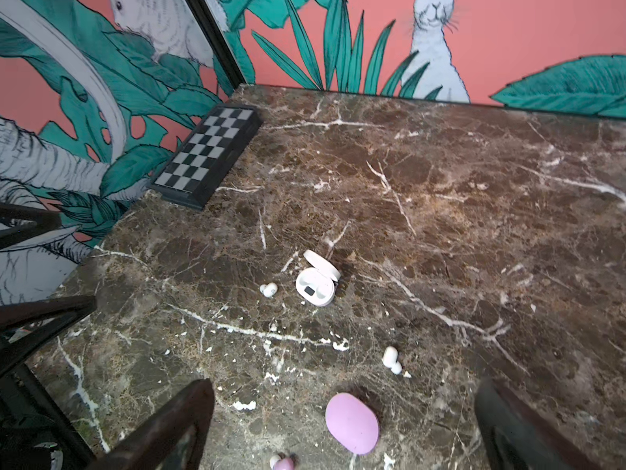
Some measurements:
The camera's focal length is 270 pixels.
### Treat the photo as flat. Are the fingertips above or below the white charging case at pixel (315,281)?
below

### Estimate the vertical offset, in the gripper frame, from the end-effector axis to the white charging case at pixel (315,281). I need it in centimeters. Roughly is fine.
12 cm down

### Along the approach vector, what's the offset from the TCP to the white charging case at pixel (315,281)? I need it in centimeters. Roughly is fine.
24 cm

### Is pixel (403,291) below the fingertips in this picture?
no

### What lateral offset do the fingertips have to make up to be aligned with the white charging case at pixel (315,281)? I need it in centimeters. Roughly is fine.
3 cm to the left

